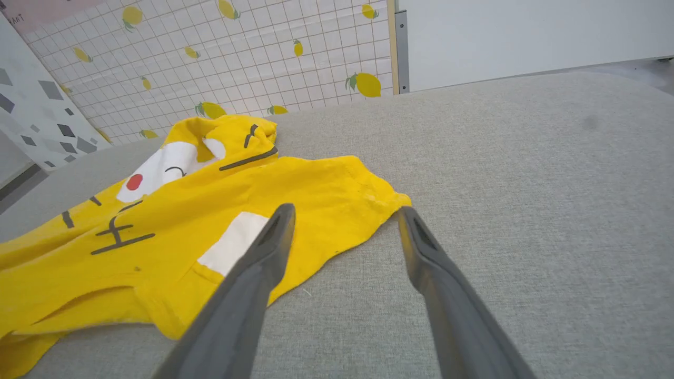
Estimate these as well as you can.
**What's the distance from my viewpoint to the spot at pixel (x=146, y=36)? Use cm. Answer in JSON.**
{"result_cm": 81.0}

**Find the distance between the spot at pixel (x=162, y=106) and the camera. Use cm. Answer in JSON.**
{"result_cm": 97.6}

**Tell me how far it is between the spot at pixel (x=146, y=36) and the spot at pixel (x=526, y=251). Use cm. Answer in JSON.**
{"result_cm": 111.5}

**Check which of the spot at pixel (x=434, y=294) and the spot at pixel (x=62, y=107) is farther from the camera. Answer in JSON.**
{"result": "spot at pixel (x=62, y=107)"}

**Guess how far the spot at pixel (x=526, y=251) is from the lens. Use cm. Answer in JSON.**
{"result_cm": 16.9}

